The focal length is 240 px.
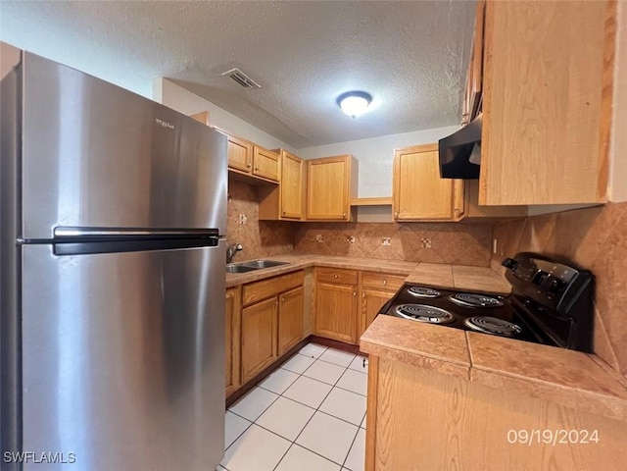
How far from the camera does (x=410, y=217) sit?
237 cm

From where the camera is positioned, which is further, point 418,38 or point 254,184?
point 254,184

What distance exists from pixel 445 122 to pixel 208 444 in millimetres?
3037

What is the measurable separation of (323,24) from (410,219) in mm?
1732

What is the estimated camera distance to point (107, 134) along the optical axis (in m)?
0.75

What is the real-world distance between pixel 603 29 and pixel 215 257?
147 centimetres

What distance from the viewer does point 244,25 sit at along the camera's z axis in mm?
1260

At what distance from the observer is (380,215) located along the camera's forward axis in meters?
2.81

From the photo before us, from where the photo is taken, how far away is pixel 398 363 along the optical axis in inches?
27.4

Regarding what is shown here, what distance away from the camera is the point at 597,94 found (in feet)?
2.05

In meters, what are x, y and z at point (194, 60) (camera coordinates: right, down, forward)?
(-0.76, -1.12, 1.53)

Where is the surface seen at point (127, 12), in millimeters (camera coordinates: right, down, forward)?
(-924, -1109, 1192)

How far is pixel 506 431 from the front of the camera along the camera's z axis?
59cm

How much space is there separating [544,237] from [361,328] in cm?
165

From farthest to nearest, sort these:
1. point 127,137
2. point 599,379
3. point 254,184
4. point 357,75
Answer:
point 254,184, point 357,75, point 127,137, point 599,379

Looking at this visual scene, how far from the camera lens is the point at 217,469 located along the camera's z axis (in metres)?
1.21

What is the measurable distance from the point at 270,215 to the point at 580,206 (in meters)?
2.29

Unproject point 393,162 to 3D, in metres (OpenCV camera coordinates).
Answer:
(0.82, -0.75, 2.47)

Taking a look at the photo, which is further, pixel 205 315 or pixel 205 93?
pixel 205 93

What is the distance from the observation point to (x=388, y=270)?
7.22ft

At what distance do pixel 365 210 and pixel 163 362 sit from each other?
242cm

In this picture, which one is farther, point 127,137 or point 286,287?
point 286,287

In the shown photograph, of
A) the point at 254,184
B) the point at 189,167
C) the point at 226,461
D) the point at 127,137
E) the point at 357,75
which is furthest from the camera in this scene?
the point at 254,184
